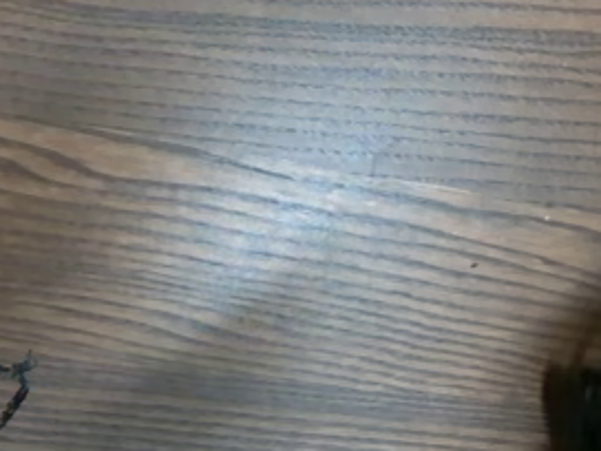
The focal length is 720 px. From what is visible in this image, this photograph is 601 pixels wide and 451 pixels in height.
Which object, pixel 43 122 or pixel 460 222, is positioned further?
pixel 460 222

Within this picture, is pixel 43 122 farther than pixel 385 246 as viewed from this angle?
No

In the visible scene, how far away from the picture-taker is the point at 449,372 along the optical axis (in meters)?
0.253

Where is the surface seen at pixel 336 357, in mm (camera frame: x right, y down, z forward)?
(13, 44, 245)

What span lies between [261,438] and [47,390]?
0.069m

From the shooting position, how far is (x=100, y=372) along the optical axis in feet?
0.758

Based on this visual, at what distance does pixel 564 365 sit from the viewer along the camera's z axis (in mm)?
262

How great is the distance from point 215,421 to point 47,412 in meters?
0.051

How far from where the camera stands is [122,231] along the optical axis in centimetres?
23.2

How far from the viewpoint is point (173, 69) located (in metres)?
0.235

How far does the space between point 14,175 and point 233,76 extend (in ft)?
0.247

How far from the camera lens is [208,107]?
0.238 metres

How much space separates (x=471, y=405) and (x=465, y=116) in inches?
4.04

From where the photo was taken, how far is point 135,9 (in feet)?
0.765

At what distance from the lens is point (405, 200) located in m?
0.250

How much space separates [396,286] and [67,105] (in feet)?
0.406

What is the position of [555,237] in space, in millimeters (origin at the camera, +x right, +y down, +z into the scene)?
(94, 4, 261)

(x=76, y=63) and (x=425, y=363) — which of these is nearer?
(x=76, y=63)

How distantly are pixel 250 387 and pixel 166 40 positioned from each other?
0.117 m

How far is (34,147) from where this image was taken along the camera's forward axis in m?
0.227

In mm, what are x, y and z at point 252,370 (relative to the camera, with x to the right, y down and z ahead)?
(-15, 47, 240)
